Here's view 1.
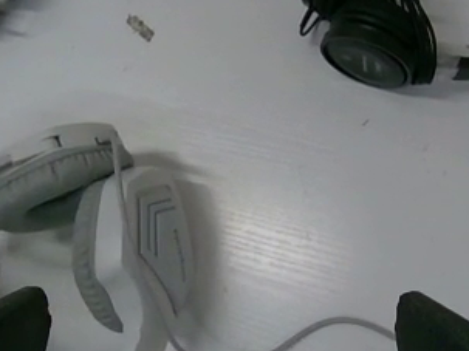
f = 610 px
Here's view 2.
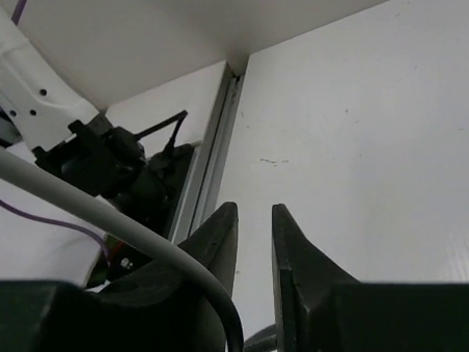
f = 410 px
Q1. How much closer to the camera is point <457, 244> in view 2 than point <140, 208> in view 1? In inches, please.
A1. 3.9 inches

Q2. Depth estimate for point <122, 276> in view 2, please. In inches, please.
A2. About 3.3 inches

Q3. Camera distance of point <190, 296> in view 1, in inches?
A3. About 18.1 inches

